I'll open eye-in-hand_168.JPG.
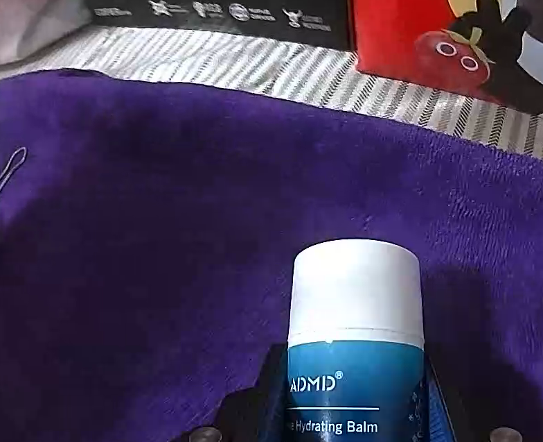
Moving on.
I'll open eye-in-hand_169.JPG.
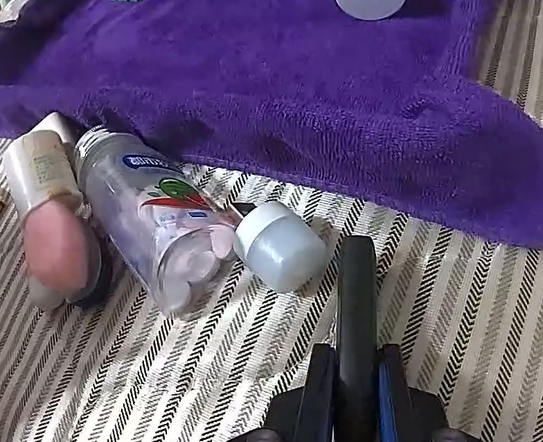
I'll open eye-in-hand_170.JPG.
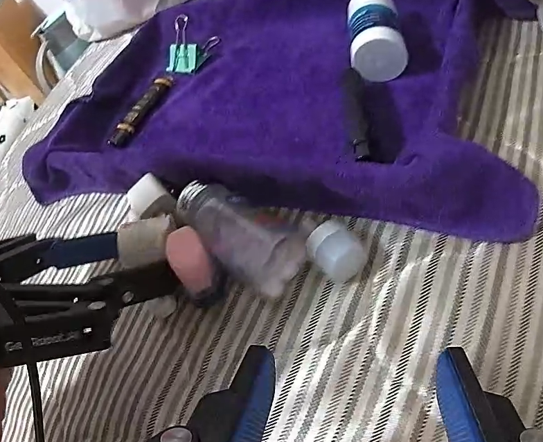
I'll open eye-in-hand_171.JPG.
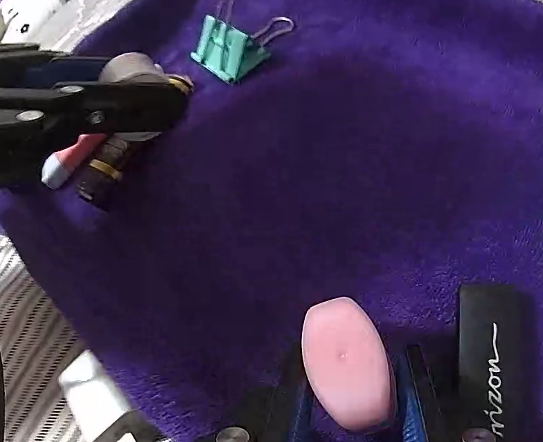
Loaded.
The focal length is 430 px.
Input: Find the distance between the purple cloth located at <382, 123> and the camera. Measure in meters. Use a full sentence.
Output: From the viewpoint of this photo, the purple cloth located at <382, 123> is 0.170 meters away.
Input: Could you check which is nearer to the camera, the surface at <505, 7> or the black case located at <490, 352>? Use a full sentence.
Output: Of the two, the surface at <505, 7> and the black case located at <490, 352>, the one nearest the camera is the black case located at <490, 352>.
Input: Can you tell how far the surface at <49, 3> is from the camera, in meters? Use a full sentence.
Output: Relative to the camera, the surface at <49, 3> sits at a depth of 0.877 meters.
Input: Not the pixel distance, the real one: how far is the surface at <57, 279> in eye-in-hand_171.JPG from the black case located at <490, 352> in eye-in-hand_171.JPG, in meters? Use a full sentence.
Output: The distance of the surface at <57, 279> in eye-in-hand_171.JPG from the black case located at <490, 352> in eye-in-hand_171.JPG is about 0.148 meters.
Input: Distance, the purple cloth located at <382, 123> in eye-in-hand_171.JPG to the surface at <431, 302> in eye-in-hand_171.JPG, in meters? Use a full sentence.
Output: distance from the purple cloth located at <382, 123> in eye-in-hand_171.JPG to the surface at <431, 302> in eye-in-hand_171.JPG is roughly 0.079 meters
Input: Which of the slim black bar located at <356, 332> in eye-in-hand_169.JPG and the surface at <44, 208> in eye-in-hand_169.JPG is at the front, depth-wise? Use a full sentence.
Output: The nearer to the camera, of the slim black bar located at <356, 332> in eye-in-hand_169.JPG and the surface at <44, 208> in eye-in-hand_169.JPG, is the slim black bar located at <356, 332> in eye-in-hand_169.JPG.
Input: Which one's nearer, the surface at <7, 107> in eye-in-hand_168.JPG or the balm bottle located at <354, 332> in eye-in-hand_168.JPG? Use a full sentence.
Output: Between the surface at <7, 107> in eye-in-hand_168.JPG and the balm bottle located at <354, 332> in eye-in-hand_168.JPG, the one more in the foreground is the balm bottle located at <354, 332> in eye-in-hand_168.JPG.
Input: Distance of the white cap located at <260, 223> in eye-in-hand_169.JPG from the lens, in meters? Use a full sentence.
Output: The camera is separated from the white cap located at <260, 223> in eye-in-hand_169.JPG by 0.131 meters.
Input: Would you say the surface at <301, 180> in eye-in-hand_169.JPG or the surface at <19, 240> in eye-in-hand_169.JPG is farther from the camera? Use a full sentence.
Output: Comparing the surface at <19, 240> in eye-in-hand_169.JPG and the surface at <301, 180> in eye-in-hand_169.JPG, the more distant object is the surface at <19, 240> in eye-in-hand_169.JPG.
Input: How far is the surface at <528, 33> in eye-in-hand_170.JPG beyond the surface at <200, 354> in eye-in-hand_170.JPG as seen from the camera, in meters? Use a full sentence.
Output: The depth offset of the surface at <528, 33> in eye-in-hand_170.JPG relative to the surface at <200, 354> in eye-in-hand_170.JPG is 0.034 meters.
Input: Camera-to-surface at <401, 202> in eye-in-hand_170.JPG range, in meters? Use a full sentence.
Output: Relative to the camera, the surface at <401, 202> in eye-in-hand_170.JPG sits at a depth of 0.190 meters.
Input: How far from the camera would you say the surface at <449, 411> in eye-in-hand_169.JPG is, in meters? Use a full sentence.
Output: The surface at <449, 411> in eye-in-hand_169.JPG has a depth from the camera of 0.108 meters.
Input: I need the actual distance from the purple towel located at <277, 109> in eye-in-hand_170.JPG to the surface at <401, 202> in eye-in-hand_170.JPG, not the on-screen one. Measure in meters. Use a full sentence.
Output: distance from the purple towel located at <277, 109> in eye-in-hand_170.JPG to the surface at <401, 202> in eye-in-hand_170.JPG is roughly 0.137 meters
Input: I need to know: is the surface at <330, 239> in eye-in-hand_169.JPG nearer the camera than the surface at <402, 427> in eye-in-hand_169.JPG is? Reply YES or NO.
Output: NO
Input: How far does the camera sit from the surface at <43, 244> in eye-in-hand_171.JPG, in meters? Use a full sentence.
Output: The distance between the camera and the surface at <43, 244> in eye-in-hand_171.JPG comes out to 0.158 meters.
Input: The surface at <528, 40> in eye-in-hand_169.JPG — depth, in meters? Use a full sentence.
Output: The surface at <528, 40> in eye-in-hand_169.JPG appears at a camera distance of 0.176 meters.
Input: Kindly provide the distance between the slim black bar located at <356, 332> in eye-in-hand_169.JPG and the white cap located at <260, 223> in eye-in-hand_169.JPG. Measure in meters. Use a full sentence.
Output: Measured point to point, the slim black bar located at <356, 332> in eye-in-hand_169.JPG and the white cap located at <260, 223> in eye-in-hand_169.JPG are 0.044 meters apart.
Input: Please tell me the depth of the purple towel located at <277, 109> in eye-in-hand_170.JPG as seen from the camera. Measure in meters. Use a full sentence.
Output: The range from the camera to the purple towel located at <277, 109> in eye-in-hand_170.JPG is 0.293 meters.
